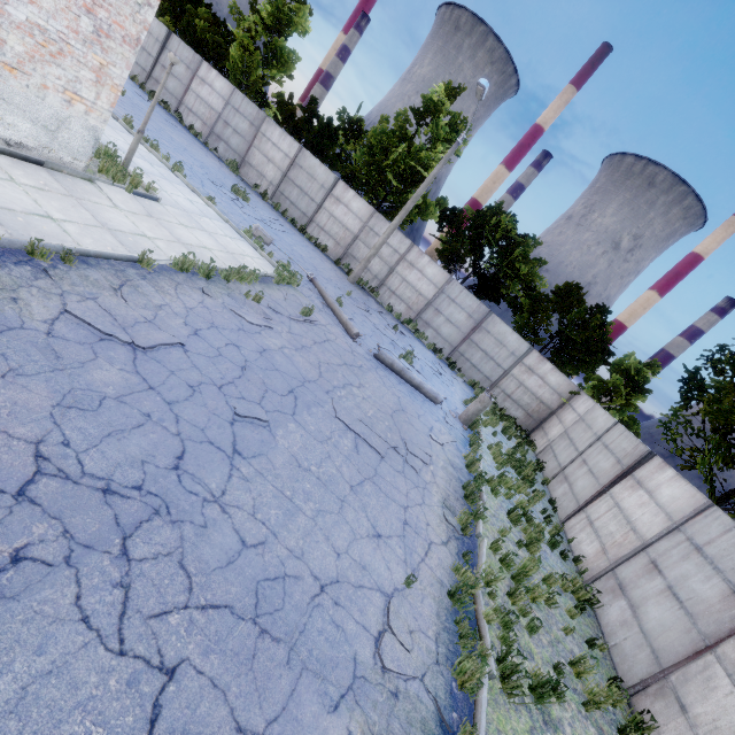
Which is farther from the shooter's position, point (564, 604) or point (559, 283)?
point (559, 283)

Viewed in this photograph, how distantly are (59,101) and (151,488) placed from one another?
826 centimetres

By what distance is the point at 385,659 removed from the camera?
14.0 ft

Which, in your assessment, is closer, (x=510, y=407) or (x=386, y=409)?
(x=386, y=409)

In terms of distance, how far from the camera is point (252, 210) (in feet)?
57.9

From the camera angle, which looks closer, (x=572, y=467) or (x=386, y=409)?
(x=386, y=409)

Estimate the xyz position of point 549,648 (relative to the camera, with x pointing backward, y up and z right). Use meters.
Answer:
(-6.66, -5.09, 3.30)

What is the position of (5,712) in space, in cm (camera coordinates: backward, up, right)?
(-230, -216, -227)

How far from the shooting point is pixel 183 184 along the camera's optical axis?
529 inches

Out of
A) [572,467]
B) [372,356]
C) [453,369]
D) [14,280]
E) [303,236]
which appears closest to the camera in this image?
[14,280]

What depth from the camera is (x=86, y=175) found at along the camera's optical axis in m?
8.46

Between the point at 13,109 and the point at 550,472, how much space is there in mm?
19292

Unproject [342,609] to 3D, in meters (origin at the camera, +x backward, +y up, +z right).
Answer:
(-4.45, -2.92, -0.30)

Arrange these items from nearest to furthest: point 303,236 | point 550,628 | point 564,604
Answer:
point 550,628 < point 564,604 < point 303,236

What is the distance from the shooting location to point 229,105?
22359 mm

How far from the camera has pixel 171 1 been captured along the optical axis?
27.3 metres

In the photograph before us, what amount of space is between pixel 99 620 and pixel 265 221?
17.8 m

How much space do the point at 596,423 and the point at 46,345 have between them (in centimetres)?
1760

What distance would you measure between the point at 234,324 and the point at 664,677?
35.3 feet

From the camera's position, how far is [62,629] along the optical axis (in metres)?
2.74

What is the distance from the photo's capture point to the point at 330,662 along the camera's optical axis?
12.7 ft

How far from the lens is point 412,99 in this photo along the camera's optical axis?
79.7m

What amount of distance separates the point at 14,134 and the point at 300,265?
8808 millimetres
